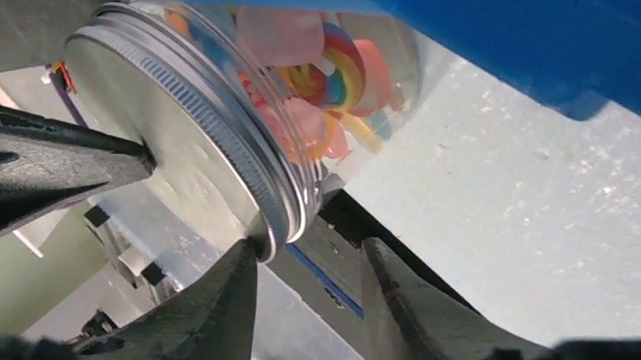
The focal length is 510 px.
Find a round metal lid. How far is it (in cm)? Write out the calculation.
Pixel: (154, 97)
Edges: (90, 25), (281, 244)
Apparent size = sqrt((281 - 90)^2 + (244 - 25)^2) = 291 px
Actual size: about 7.1 cm
Depth = focal length * actual size / apparent size = 510 * 7.1 / 291 = 12.4 cm
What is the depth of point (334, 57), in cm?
12.9
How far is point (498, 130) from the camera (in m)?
0.146
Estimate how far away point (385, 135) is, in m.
0.153
